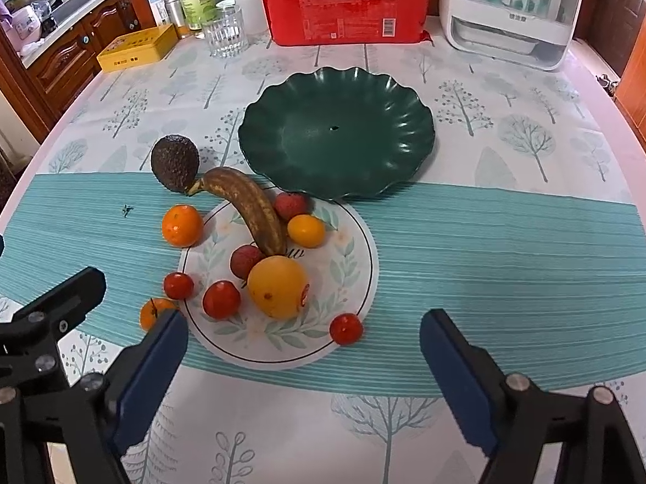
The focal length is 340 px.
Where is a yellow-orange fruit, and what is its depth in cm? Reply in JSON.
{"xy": [277, 286], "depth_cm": 26.9}
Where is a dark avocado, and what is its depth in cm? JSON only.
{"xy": [175, 163], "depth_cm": 36.4}
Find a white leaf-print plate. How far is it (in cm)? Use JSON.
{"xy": [347, 276], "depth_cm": 31.6}
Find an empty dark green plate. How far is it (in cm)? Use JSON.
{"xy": [336, 130], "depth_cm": 41.8}
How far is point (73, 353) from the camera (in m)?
0.292
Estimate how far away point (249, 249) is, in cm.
31.2
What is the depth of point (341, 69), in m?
0.509
